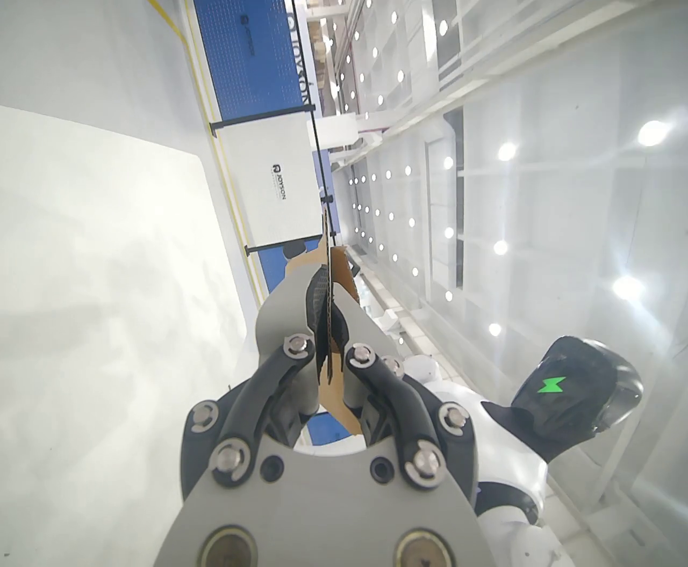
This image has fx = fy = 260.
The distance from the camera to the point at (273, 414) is 8 cm.
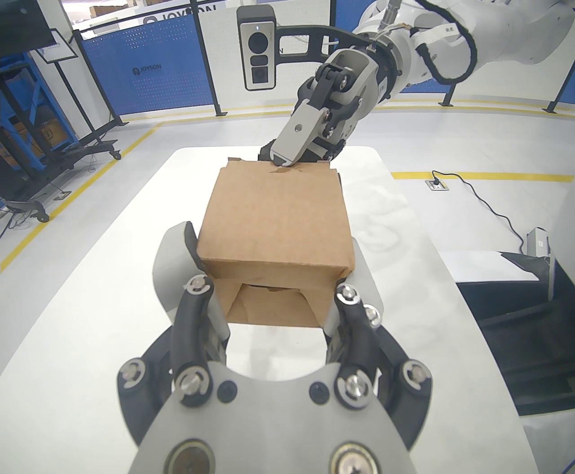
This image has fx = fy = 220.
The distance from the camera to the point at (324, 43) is 22 cm.
